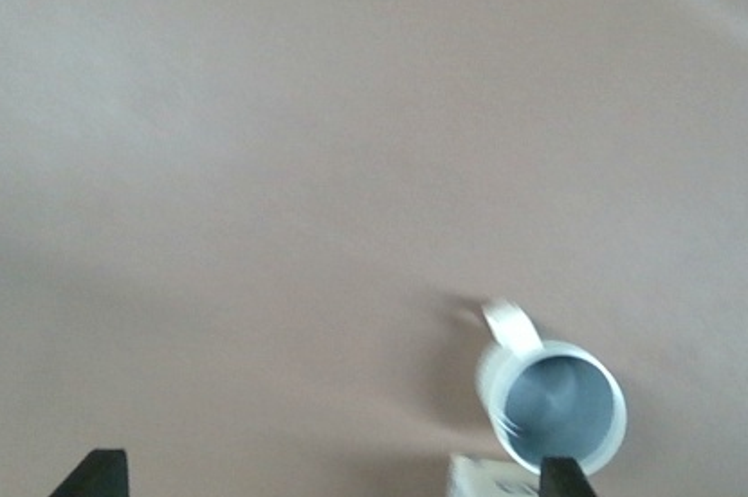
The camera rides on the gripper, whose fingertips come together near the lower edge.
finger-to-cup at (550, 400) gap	16.0 inches.
